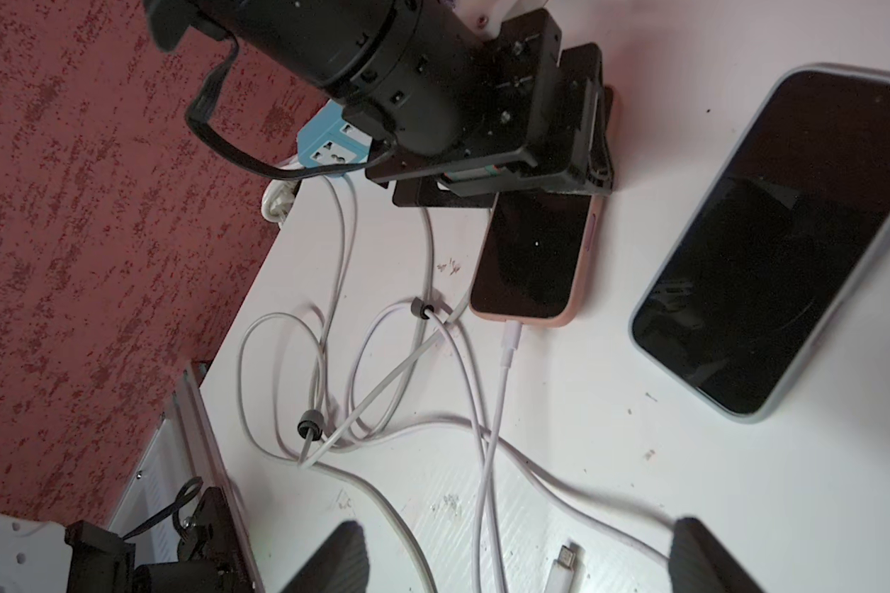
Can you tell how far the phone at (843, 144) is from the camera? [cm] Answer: around 21.0 cm
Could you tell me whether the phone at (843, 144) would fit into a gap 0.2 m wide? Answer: yes
